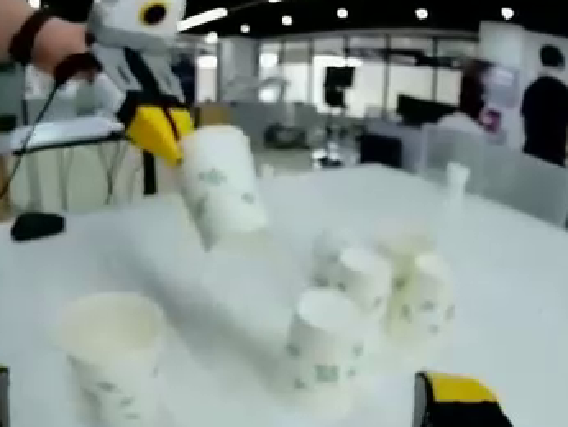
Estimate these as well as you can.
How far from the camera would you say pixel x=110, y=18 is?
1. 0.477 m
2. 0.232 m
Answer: 2
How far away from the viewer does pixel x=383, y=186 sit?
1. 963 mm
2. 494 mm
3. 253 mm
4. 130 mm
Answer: 1
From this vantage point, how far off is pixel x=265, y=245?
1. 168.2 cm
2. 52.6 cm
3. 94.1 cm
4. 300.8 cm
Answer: 2
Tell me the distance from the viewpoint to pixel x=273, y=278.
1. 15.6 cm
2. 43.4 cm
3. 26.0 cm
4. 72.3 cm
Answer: 2
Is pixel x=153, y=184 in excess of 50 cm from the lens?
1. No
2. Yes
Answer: 2
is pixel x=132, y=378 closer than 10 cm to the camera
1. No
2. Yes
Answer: 1
